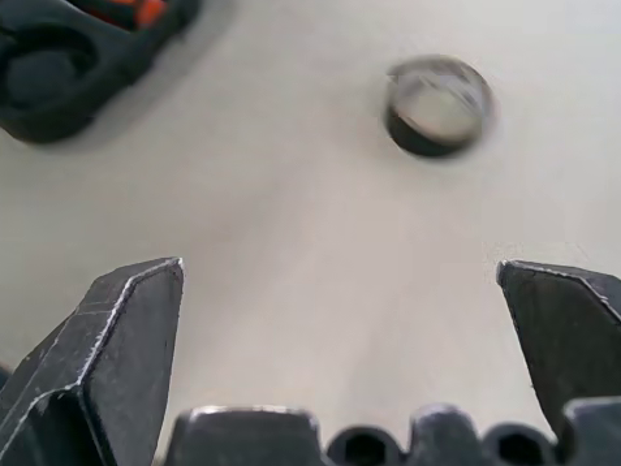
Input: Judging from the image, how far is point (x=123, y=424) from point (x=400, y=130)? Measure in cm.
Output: The estimated distance from point (x=400, y=130) to point (x=123, y=424) is 20.8 cm.
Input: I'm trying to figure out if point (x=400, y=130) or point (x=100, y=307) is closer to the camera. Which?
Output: Depth-wise, of point (x=400, y=130) and point (x=100, y=307), the nearer is point (x=100, y=307).
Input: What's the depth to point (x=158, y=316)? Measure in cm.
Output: The distance between the lens and point (x=158, y=316) is 8.5 cm.
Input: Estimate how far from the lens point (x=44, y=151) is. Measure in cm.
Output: From where the picture was taken, point (x=44, y=151) is about 24.1 cm away.
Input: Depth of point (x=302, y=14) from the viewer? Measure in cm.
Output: From where the picture was taken, point (x=302, y=14) is about 29.0 cm away.
